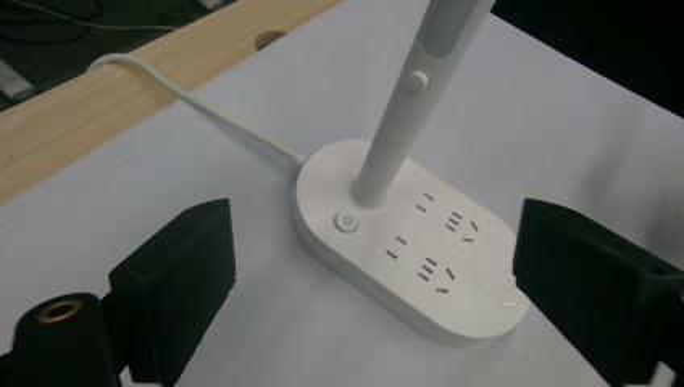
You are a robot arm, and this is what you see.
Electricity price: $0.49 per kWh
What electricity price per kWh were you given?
The electricity price is $0.49 per kWh.
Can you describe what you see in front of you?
A white device with an oval base, built-in power sockets and an upright arm like a desk lamp stands on a pale surface. A white cable runs from its base over a light wooden edge, and dark gripper fingers show at the left and right of the view.
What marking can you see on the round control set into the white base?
It has a power symbol on it.
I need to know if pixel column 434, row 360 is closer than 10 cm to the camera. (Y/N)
N
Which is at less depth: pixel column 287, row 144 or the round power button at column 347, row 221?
The round power button at column 347, row 221 is closest.
